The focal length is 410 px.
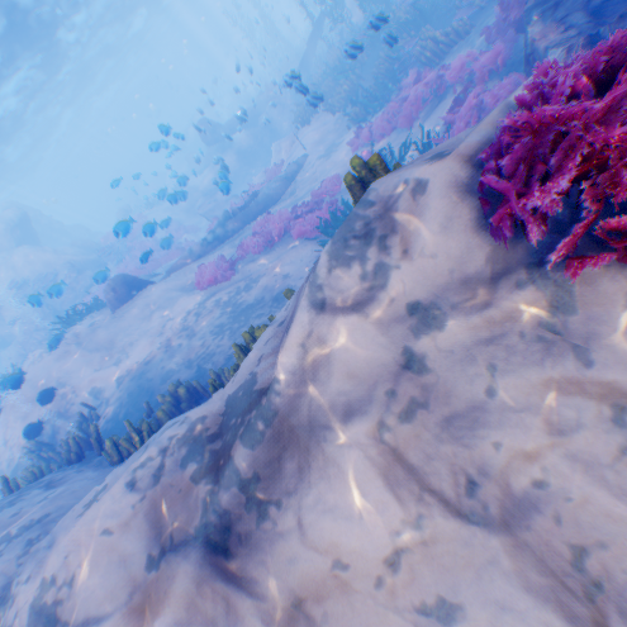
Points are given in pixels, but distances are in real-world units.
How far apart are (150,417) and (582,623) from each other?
850 centimetres

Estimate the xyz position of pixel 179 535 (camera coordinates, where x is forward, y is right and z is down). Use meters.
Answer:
(3.00, -1.06, 1.75)

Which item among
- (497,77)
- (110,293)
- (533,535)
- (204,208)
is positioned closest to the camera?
(533,535)

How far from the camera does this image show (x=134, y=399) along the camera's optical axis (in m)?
10.2

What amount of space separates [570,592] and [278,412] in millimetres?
1936

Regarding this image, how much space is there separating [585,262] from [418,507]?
65.6 inches

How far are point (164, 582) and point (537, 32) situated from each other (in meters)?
9.80

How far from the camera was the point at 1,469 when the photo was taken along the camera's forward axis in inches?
463

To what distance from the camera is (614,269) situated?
252 cm

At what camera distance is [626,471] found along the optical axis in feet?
7.45

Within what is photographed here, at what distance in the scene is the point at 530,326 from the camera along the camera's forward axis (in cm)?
260

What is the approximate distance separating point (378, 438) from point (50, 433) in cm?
1234

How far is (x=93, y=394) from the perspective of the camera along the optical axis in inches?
452

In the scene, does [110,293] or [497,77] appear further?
[110,293]

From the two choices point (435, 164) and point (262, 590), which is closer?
point (262, 590)

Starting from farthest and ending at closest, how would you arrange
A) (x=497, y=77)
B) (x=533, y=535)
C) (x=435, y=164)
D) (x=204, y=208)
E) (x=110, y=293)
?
(x=204, y=208) → (x=110, y=293) → (x=497, y=77) → (x=435, y=164) → (x=533, y=535)

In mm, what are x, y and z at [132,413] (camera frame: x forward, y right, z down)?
(9838, -4657, 2572)

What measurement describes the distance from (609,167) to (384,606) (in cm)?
266

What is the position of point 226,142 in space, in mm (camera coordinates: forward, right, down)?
(31970, -6984, -13245)

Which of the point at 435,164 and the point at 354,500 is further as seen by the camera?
the point at 435,164

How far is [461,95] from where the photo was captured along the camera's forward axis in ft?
35.8

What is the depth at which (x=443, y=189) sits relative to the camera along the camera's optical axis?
2880 mm

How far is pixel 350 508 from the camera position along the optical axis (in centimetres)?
259
